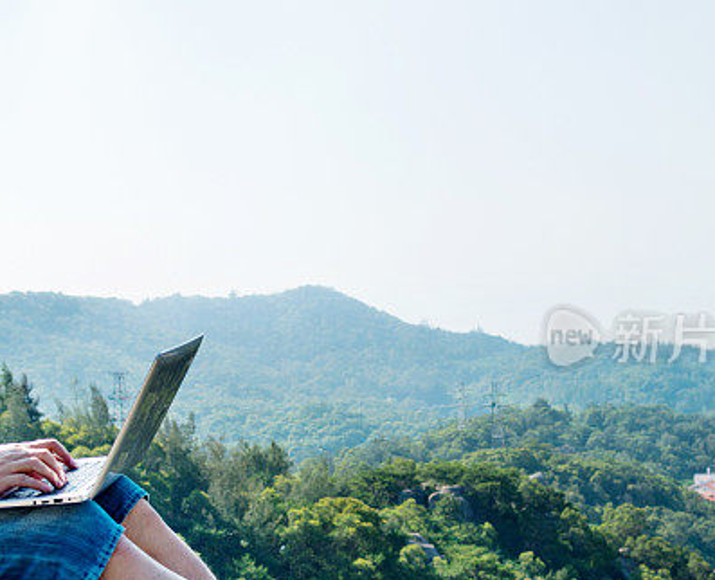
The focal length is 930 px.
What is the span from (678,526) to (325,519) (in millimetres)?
32977

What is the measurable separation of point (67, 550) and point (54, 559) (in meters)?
0.03

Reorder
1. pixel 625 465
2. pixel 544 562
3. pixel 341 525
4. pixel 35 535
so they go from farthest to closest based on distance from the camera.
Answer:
pixel 625 465, pixel 544 562, pixel 341 525, pixel 35 535

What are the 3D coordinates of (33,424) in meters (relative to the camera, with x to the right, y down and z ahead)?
(-16.28, 6.77, 44.68)

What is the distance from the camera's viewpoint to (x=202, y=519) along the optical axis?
4175cm

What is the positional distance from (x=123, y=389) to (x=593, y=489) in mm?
34755

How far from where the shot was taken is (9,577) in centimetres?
203

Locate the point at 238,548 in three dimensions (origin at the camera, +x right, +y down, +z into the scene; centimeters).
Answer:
(-527, 1149, 4027)

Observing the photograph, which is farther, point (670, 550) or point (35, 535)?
point (670, 550)

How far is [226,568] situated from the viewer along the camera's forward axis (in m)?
37.9

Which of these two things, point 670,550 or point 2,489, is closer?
point 2,489

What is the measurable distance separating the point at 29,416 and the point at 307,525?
1593cm

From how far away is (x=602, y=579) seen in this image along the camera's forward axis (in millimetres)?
46744

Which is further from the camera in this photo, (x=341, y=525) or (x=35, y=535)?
(x=341, y=525)

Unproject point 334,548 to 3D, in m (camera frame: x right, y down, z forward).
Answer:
(-1.05, 11.23, 39.92)

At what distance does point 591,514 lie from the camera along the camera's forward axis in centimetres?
6288

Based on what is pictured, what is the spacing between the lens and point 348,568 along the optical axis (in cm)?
3878

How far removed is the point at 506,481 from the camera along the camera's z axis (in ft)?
169

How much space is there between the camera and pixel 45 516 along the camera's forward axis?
6.74 ft

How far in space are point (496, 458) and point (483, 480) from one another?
2210 cm

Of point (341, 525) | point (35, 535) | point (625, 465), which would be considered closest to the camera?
point (35, 535)

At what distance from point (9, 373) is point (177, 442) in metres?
9.96

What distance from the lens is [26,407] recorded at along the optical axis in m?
46.3
